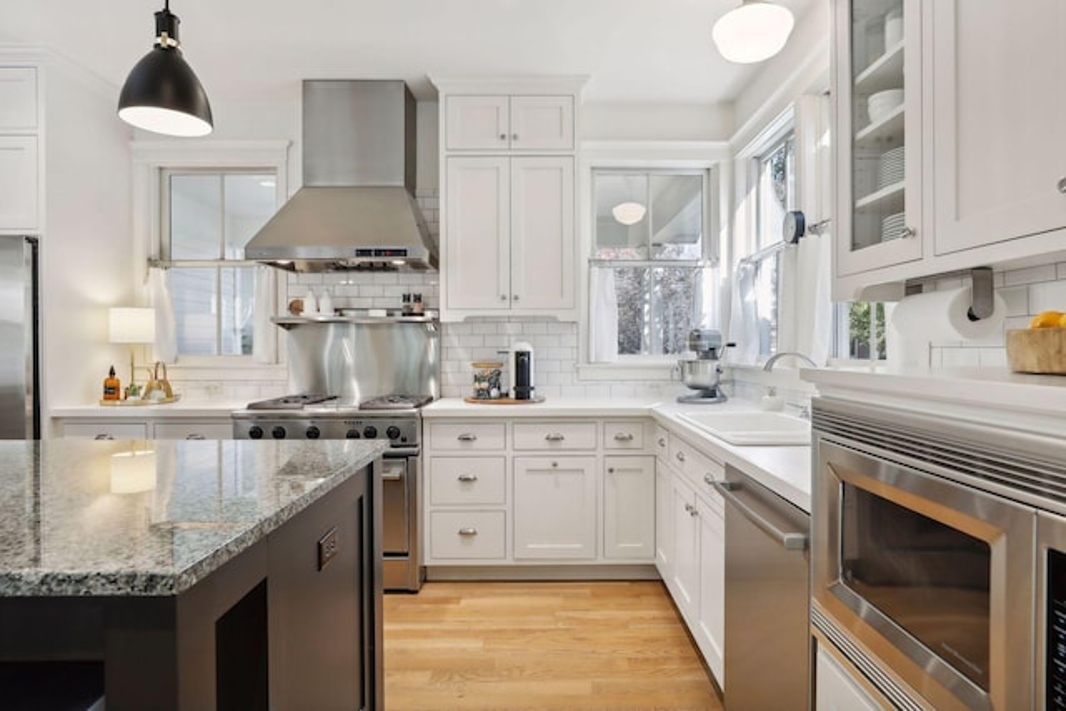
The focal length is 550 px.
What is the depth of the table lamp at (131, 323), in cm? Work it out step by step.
Opposite edges: (108, 325), (155, 325)
Real size: about 28.8 cm
Size in pixels = 155 - 108 = 47 px
Depth = focal length * real size / size in pixels = 550 * 28.8 / 47 = 337.0 cm
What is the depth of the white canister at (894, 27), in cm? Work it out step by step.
Opposite edges: (893, 9), (893, 47)
Real size: about 9.4 cm
Size in pixels = 47 - 9 = 38 px
Depth = focal length * real size / size in pixels = 550 * 9.4 / 38 = 136.1 cm
